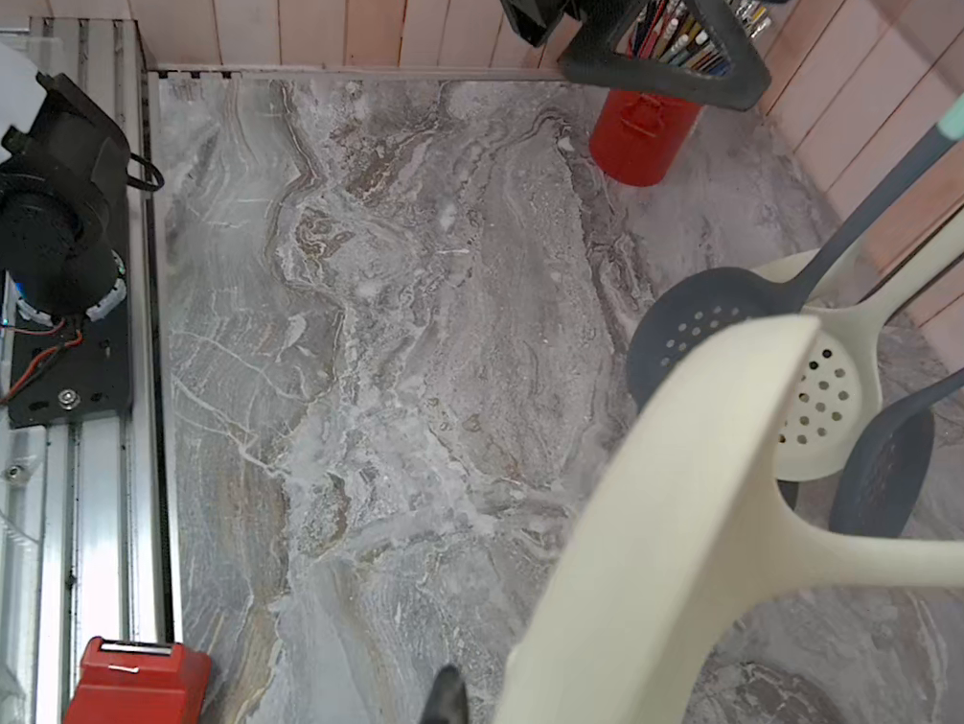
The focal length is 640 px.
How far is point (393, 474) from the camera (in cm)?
46.2
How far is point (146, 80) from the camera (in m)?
0.61
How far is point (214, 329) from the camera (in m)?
0.49
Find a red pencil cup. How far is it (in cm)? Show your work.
Location: (631, 146)
Opposite edges: (599, 118), (678, 151)
Size in the image = sqrt((678 - 599)^2 + (151 - 118)^2) = 86 px
Real size ≈ 8.6 cm
Distance = focal length * real size / size in the image = 640 * 8.6 / 86 = 64.0 cm
